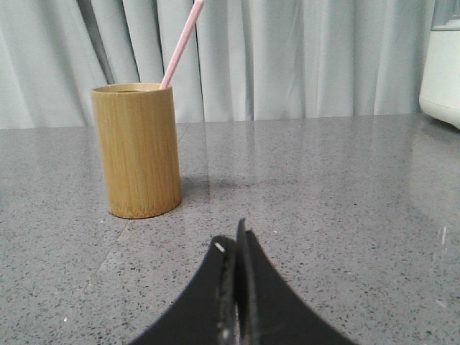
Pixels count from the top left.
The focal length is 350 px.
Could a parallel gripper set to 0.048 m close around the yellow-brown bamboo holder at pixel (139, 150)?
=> nope
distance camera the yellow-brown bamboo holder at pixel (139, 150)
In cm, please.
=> 34.6 cm, roughly.
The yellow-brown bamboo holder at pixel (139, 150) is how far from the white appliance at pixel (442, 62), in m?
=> 0.520 m or so.
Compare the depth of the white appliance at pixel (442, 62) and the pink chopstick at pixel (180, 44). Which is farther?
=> The white appliance is the more distant one.
